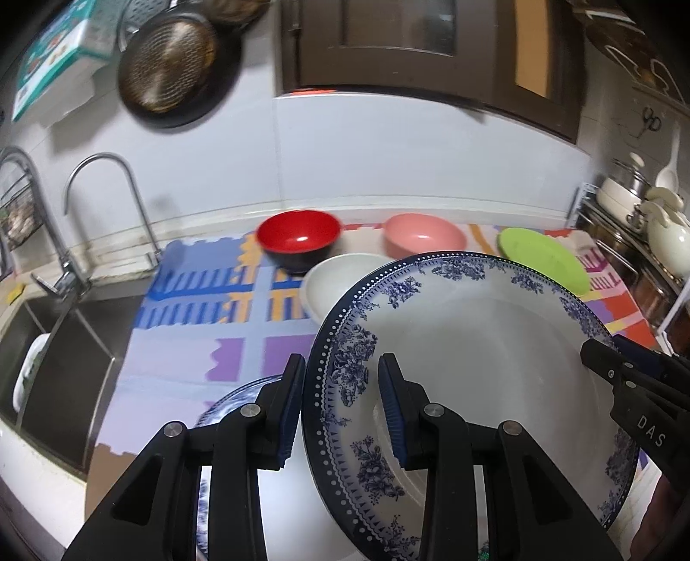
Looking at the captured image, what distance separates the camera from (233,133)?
1.120 ft

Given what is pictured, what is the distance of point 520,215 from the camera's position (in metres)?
0.484

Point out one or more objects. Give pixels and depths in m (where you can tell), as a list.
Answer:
- white bowl [341, 281]: 0.322 m
- curved faucet [138, 199]: 0.296 m
- pink bowl [423, 237]: 0.415 m
- red bowl [298, 235]: 0.398 m
- green plate [544, 259]: 0.418 m
- steel sink [65, 337]

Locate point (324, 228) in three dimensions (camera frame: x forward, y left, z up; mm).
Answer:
(388, 26, 97)

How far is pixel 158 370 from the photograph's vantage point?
0.251m

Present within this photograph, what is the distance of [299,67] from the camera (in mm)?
328

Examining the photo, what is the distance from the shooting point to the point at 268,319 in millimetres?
317

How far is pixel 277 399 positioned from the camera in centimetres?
8.3

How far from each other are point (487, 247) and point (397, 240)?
0.190 metres

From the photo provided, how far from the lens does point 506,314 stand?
6.11 inches

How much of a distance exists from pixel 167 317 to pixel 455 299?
0.355 meters

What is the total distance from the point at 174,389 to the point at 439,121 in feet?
1.798

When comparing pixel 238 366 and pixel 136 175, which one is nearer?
pixel 238 366

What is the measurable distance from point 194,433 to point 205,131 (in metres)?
0.439

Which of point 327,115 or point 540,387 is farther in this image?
point 327,115

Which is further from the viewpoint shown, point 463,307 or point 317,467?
point 463,307

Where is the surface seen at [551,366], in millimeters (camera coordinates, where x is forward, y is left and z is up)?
(127, -135, -47)

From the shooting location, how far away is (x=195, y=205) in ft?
1.357
